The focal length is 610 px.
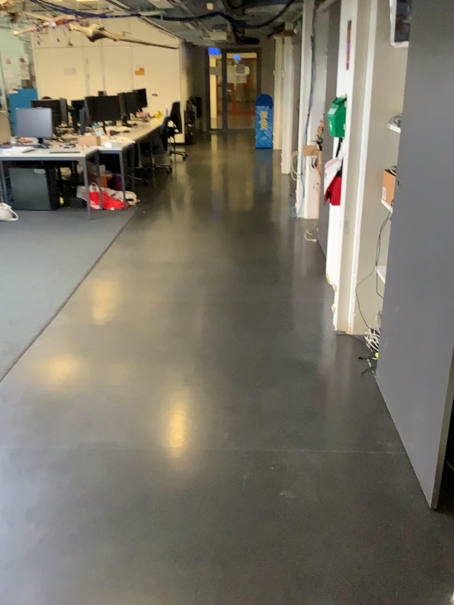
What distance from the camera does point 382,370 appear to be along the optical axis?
301cm

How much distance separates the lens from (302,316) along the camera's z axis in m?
4.08

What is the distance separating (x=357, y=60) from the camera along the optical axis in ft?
11.1

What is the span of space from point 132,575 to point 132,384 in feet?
4.40

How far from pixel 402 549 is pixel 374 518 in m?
0.17

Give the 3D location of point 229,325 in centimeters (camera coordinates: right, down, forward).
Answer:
(1, 15, 396)

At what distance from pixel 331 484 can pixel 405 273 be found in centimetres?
93

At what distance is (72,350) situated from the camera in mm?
3632

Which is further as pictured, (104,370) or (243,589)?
(104,370)

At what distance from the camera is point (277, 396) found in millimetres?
3088

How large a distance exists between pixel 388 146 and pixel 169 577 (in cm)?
213

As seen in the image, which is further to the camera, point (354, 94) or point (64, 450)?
point (354, 94)

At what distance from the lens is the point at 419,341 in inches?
91.4

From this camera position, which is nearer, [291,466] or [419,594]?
[419,594]

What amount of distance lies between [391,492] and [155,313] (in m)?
2.24

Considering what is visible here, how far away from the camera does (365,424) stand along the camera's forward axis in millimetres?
2816

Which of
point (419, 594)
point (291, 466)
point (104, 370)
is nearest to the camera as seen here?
point (419, 594)

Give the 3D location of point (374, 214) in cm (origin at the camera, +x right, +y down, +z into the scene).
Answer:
(78, -47, 324)

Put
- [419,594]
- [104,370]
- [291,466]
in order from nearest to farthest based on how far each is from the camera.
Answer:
[419,594]
[291,466]
[104,370]

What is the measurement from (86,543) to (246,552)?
0.56 metres

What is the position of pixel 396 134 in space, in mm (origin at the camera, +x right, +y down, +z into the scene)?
(747, -738, 2698)

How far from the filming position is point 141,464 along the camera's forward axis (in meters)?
2.56

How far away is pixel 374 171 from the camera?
3.19 m
